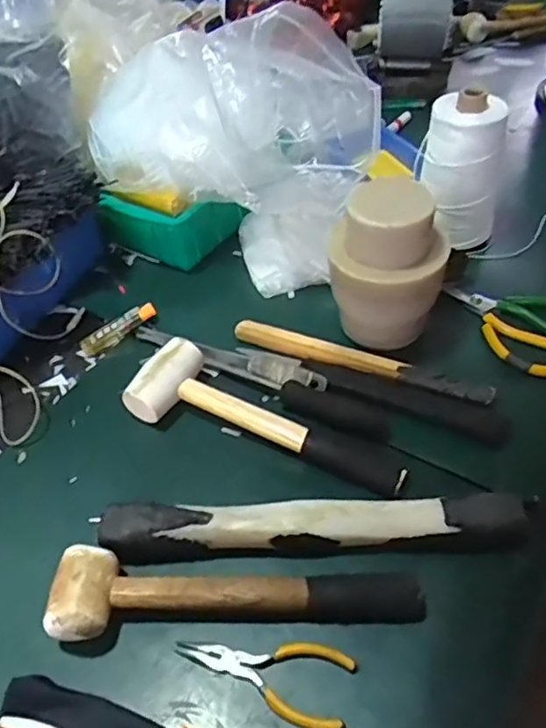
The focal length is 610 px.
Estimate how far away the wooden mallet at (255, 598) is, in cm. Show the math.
Edges: (48, 595), (424, 595)
Actual span ≈ 27.0 cm
Apparent span = 424 - 48 = 376 px
Depth = focal length · actual span / apparent span = 610 · 27.0 / 376 = 43.8 cm
